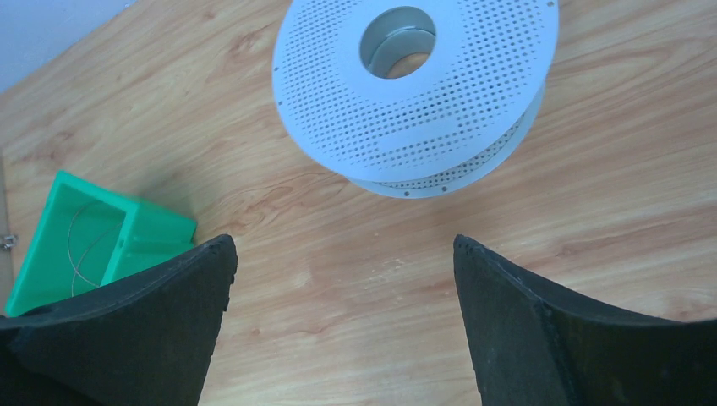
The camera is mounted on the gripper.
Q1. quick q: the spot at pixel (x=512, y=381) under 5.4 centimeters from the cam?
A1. Nope

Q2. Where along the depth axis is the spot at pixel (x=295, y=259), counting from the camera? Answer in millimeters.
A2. In this image, the depth of the spot at pixel (x=295, y=259) is roughly 324 millimeters.

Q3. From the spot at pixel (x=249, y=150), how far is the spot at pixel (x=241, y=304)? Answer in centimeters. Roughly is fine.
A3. Taking depth into account, the spot at pixel (x=249, y=150) and the spot at pixel (x=241, y=304) are 15 centimeters apart.

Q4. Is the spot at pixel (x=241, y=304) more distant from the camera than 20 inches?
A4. Nope

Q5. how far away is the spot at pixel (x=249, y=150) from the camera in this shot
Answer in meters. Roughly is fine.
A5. From where the picture was taken, the spot at pixel (x=249, y=150) is about 0.36 meters away.

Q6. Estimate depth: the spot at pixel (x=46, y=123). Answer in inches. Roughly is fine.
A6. Measured from the camera, the spot at pixel (x=46, y=123) is 20 inches away.

